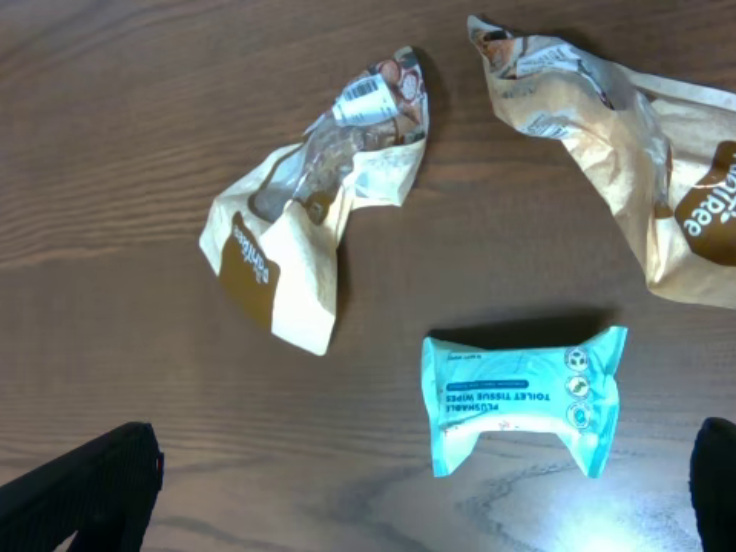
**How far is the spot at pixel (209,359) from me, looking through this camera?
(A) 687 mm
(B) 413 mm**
B

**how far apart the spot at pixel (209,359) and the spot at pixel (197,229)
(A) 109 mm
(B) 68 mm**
A

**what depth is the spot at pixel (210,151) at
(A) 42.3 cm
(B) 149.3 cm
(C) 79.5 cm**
A

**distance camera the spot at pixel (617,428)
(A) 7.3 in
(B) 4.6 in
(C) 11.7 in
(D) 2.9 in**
C

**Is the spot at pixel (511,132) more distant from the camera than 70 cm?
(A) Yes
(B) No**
B

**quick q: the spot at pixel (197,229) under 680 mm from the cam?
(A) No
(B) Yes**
B

